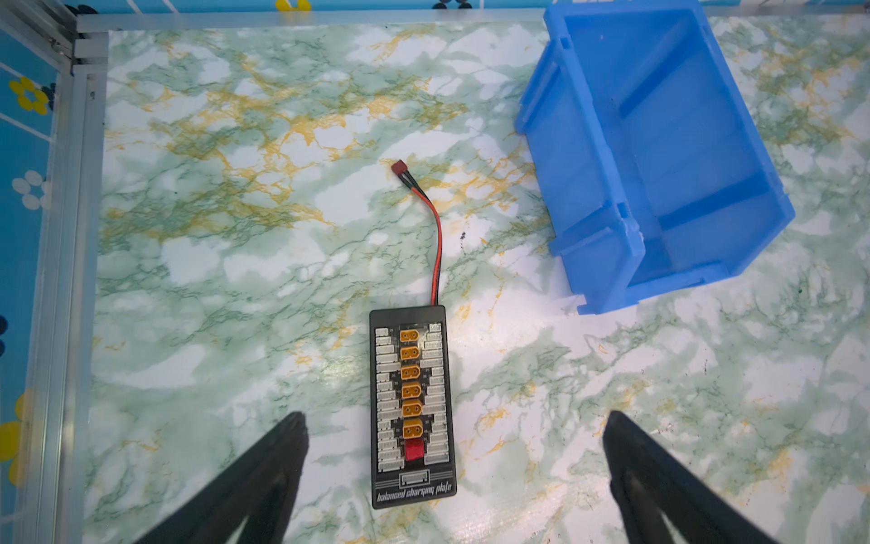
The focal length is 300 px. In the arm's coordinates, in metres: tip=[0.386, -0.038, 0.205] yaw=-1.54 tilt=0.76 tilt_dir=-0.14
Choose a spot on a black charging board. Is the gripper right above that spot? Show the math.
Black charging board: pixel (412, 409)
Going straight down, the gripper lands at: (414, 379)
Gap right in the image ≈ -0.002 m
Gap up in the image ≈ -0.022 m
Image right, in the arm's axes = (cos(yaw), sin(yaw)) = (cos(-1.54), sin(-1.54)) = (0.031, -1.000)
Image up, in the arm's axes = (-sin(yaw), cos(yaw)) = (1.000, 0.031)
Move = gap right × image right + gap up × image up = -0.002 × (0.031, -1.000) + (-0.022) × (1.000, 0.031) = (-0.022, 0.001) m
Target = tip + move = (0.386, -0.038) + (-0.022, 0.001) = (0.364, -0.037) m
Distance to move = √((-0.022)² + 0.001²) = 0.022 m
Lined up (within 0.02 m)? 0.022 ≥ 0.02, so no
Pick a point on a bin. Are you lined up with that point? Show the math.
Bin: pixel (582, 165)
Going straight down, the gripper lands at: (414, 379)
Gap right in the image ≈ 0.132 m
Gap up in the image ≈ 0.160 m
Image right, in the arm's axes = (cos(yaw), sin(yaw)) = (cos(-1.54), sin(-1.54)) = (0.031, -1.000)
Image up, in the arm's axes = (-sin(yaw), cos(yaw)) = (1.000, 0.031)
Move = gap right × image right + gap up × image up = 0.132 × (0.031, -1.000) + 0.160 × (1.000, 0.031) = (0.164, -0.127) m
Target = tip + move = (0.386, -0.038) + (0.164, -0.127) = (0.550, -0.165) m
Distance to move = √(0.164² + (-0.127)²) = 0.207 m
Lined up (within 0.02 m)? 0.207 ≥ 0.02, so no
